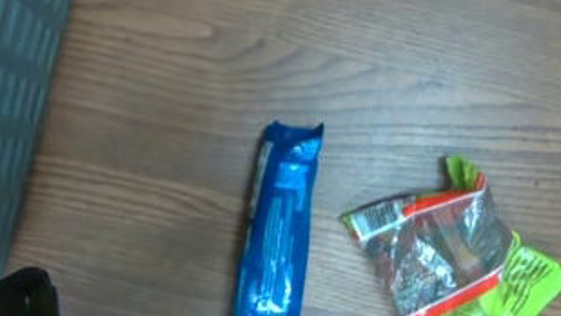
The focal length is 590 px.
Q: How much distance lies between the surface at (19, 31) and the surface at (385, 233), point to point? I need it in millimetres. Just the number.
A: 272
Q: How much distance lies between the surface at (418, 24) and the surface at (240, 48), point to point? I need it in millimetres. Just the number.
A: 146
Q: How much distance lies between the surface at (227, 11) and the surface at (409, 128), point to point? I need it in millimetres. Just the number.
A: 171
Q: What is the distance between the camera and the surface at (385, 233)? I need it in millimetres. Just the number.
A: 437
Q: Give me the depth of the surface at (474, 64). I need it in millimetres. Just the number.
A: 468
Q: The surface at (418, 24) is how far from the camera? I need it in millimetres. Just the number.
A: 468
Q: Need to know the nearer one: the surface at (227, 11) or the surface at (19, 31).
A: surface at (19, 31)
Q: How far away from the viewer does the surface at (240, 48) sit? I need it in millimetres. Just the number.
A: 466
